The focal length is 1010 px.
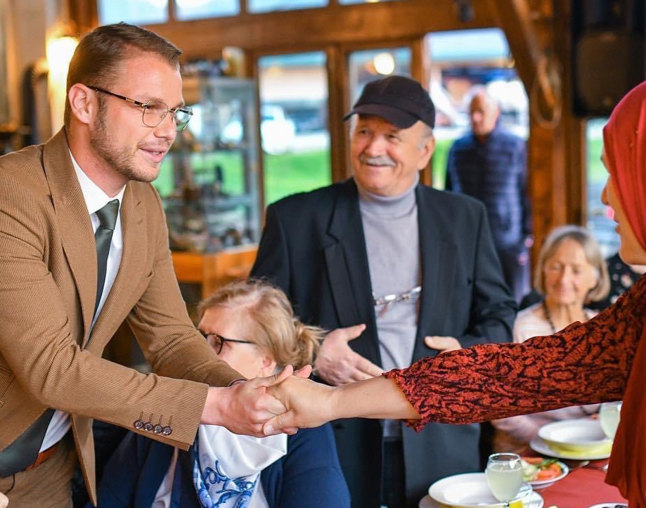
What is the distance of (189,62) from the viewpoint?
25.8 feet

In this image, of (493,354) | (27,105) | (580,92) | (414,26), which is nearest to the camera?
(493,354)

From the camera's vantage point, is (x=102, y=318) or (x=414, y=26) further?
(x=414, y=26)

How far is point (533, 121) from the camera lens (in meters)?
6.32

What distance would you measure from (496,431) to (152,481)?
54.6 inches

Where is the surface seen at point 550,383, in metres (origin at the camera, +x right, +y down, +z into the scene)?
(0.38, 0.22, 1.68)

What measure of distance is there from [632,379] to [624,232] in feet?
0.73

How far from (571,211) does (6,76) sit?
5.42 meters

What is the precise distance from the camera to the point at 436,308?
3.03 m

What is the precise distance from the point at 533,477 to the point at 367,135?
1136 millimetres

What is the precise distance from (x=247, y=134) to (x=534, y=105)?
2500mm

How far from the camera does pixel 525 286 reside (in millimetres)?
6717

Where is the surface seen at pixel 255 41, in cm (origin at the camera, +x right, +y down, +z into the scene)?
(-51, -162, 778)

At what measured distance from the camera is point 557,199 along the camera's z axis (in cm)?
628

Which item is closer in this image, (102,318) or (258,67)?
(102,318)

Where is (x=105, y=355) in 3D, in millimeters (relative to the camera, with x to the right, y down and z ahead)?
(-1383, 645, 6509)

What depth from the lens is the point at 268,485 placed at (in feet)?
7.60

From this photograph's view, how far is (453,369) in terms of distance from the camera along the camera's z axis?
68.6 inches

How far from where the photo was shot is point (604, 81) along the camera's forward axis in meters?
5.70

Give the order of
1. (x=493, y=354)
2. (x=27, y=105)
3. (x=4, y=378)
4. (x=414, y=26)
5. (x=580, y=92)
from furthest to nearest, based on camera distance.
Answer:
(x=27, y=105), (x=414, y=26), (x=580, y=92), (x=4, y=378), (x=493, y=354)

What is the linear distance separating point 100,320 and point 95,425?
1.71 feet

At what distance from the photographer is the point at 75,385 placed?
6.23 feet

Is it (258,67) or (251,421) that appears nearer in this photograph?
(251,421)
